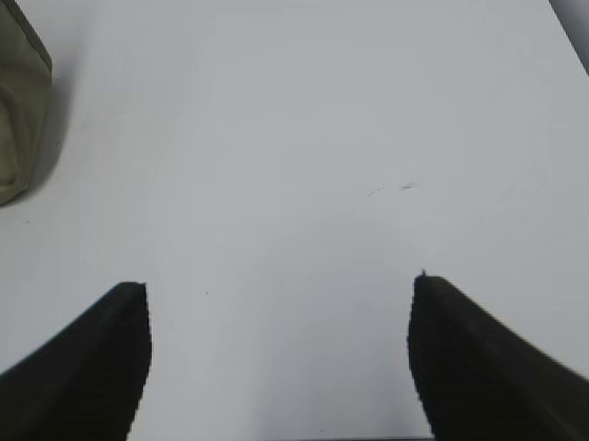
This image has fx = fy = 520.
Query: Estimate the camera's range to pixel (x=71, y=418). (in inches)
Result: 3.1 in
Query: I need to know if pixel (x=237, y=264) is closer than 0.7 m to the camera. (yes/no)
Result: yes
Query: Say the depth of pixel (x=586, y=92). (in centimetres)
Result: 46.6 cm
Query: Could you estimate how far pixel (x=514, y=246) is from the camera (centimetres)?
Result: 38.5 cm
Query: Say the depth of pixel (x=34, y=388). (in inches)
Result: 3.0 in
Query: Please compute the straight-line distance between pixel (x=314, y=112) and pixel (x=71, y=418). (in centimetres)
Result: 40.7 cm
